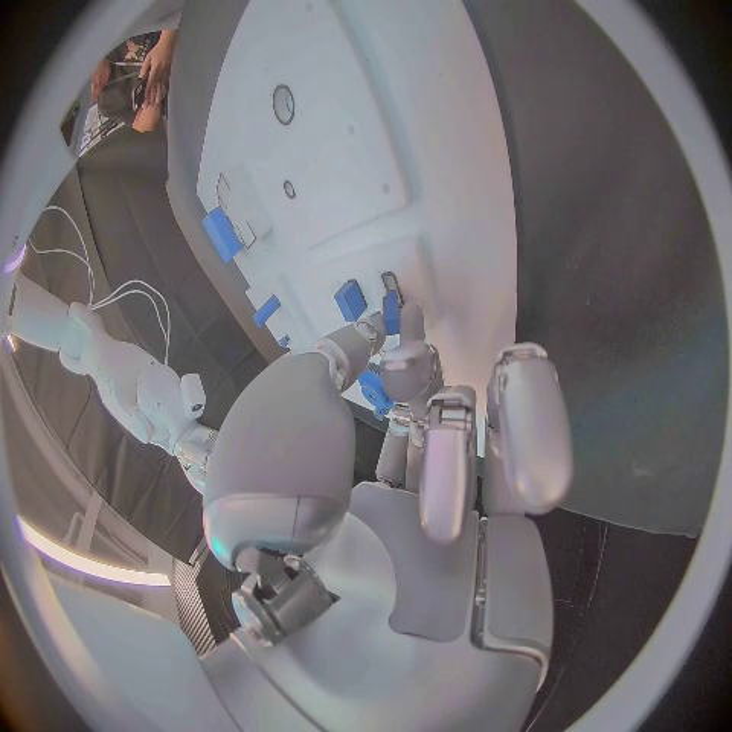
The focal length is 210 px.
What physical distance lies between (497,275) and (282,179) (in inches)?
6.44

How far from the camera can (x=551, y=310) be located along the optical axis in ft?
0.294

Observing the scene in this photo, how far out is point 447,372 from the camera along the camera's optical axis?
16.7cm

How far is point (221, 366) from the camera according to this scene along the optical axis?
1081 mm

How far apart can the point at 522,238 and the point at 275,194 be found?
7.30 inches

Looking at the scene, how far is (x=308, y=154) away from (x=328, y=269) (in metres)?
0.078

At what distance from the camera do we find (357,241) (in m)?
0.136

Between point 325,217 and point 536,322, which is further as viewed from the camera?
point 325,217

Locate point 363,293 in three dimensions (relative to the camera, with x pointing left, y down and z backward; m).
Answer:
(0.005, -0.046, -0.157)

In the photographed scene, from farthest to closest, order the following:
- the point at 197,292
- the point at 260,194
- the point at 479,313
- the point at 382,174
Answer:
the point at 197,292 > the point at 260,194 > the point at 479,313 > the point at 382,174

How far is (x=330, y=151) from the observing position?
9.6cm

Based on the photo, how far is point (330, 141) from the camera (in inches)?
3.61

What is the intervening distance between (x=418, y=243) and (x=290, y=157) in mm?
106

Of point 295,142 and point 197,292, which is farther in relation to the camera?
point 197,292

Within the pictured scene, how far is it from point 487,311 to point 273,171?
18.3 cm

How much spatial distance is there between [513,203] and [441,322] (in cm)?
7.9

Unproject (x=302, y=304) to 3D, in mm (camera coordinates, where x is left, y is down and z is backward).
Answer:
(81, -61, -236)

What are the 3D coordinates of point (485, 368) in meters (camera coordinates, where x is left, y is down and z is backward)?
(-0.086, 0.001, -0.139)

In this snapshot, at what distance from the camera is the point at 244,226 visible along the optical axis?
175mm

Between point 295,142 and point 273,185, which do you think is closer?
point 295,142

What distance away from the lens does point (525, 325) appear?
0.106 meters

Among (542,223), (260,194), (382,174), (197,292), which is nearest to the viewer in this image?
(542,223)

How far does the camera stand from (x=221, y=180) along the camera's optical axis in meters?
0.146
